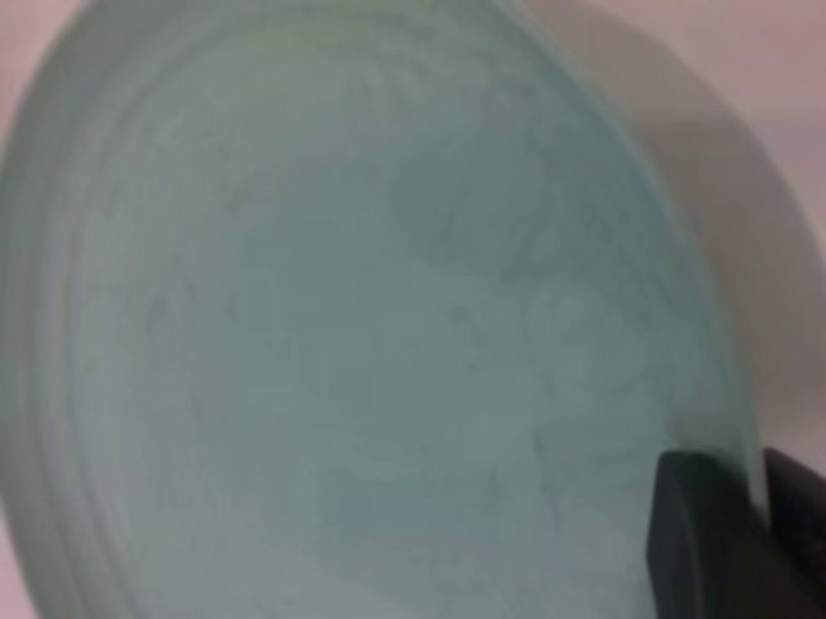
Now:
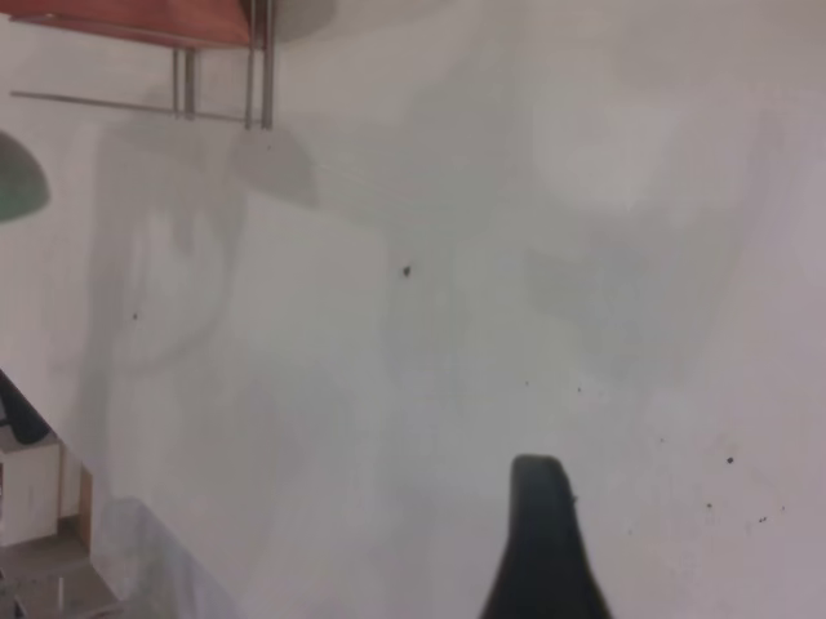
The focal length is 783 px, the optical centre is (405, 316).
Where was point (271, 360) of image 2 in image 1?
out of view
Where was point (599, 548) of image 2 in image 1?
out of view
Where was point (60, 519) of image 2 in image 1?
out of view
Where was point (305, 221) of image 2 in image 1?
out of view
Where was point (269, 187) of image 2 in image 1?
out of view
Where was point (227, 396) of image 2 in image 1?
out of view
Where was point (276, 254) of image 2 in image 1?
out of view
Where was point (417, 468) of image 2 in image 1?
out of view
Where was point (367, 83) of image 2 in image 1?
out of view
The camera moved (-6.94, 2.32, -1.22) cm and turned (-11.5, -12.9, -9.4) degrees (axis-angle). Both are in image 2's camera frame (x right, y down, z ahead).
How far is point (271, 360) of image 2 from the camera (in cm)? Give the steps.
Match in image 1: out of view, so can't triangulate
Estimated depth ~ 42.0 cm
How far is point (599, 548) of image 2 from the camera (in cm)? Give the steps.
Match in image 1: out of view, so can't triangulate
Estimated depth ~ 27.6 cm
